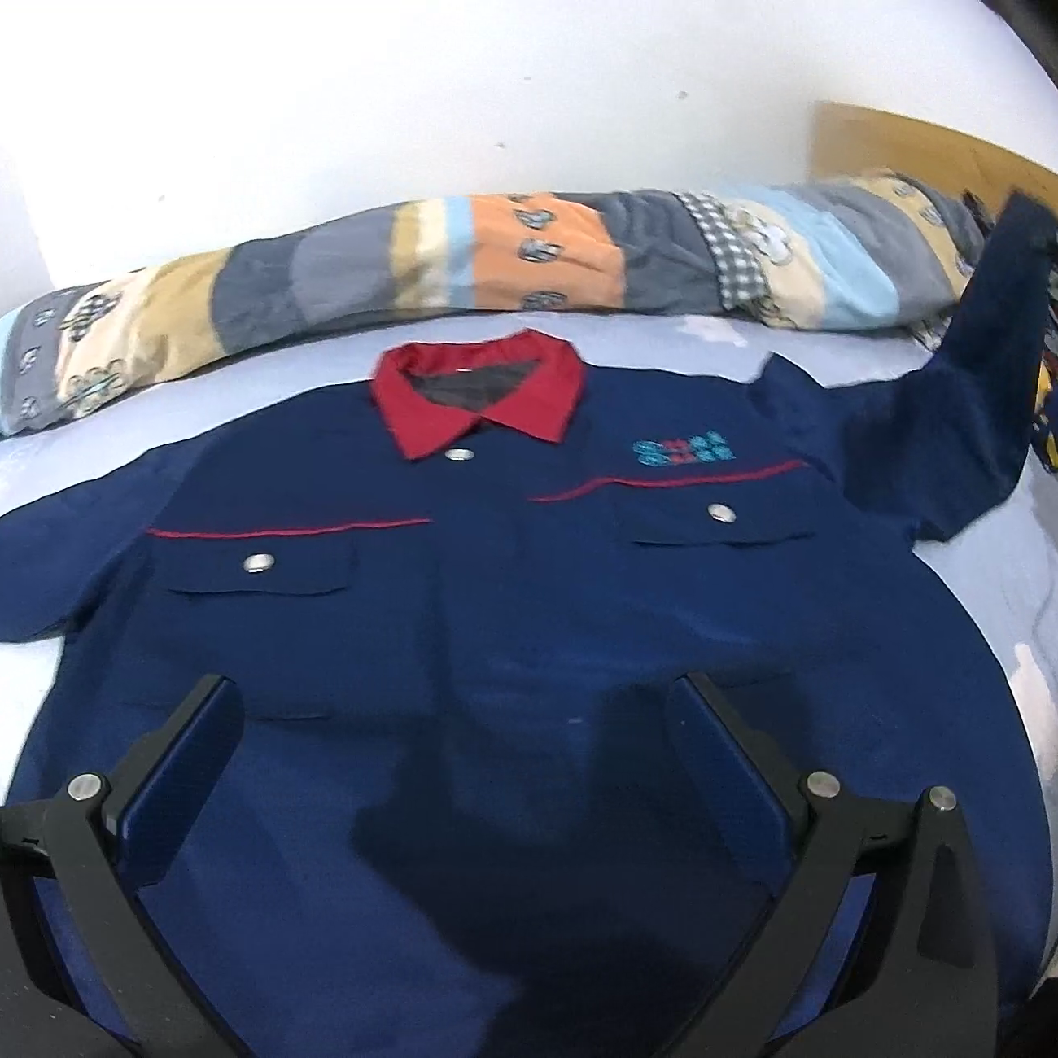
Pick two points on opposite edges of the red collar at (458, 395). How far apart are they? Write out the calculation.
Real span ≈ 16.3 cm
Edge pixels: (378, 405), (583, 381)
Span in the image = √((583 - 378)² + (405 - 381)²) = 206 px
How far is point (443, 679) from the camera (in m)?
0.213
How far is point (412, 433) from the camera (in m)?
0.354
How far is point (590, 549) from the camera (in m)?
0.255
